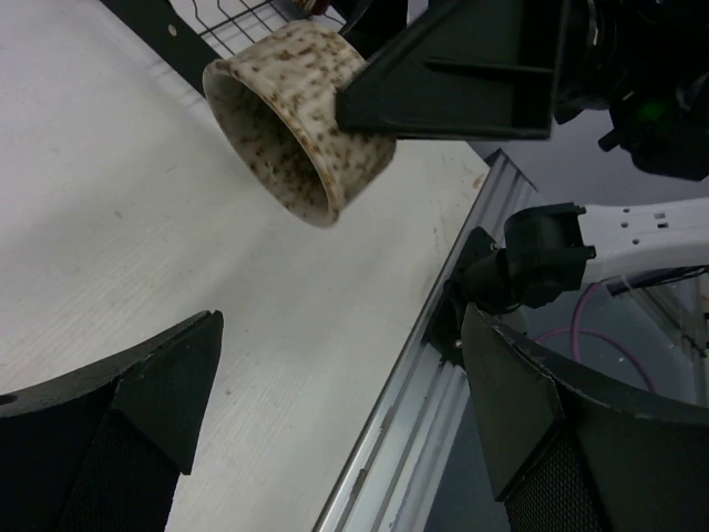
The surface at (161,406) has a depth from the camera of 4.2 in.
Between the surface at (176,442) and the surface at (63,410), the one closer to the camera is the surface at (63,410).
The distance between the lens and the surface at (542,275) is 15.9 in.
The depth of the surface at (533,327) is 22.3 in.
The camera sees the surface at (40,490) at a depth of 2.7 in.
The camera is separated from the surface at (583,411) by 3.0 in.
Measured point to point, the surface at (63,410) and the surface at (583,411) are 3.6 in apart.
